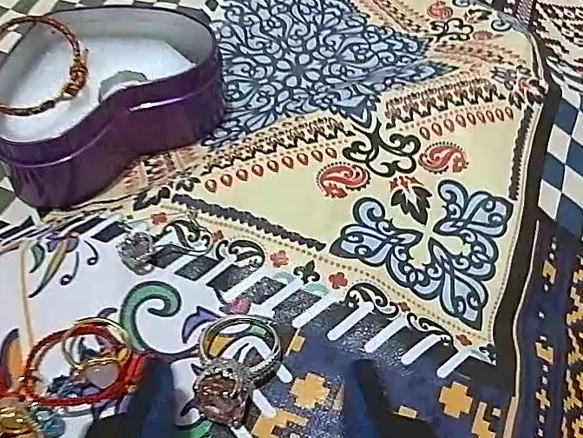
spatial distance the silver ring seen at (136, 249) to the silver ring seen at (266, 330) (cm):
4.6
